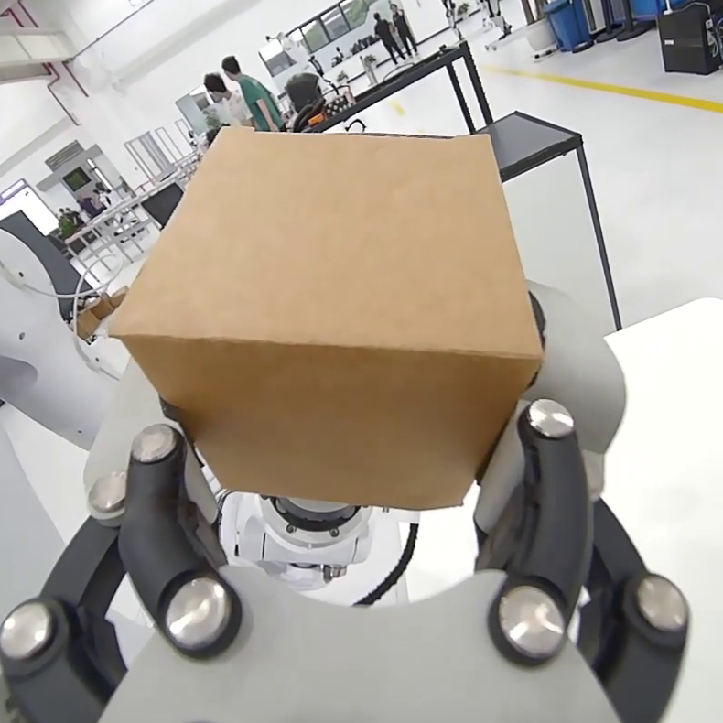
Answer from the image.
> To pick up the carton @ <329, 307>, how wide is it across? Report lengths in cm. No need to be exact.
roughly 8 cm
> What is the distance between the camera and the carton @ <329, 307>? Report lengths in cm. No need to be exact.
roughly 8 cm
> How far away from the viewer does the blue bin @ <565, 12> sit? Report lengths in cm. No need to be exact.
roughly 461 cm
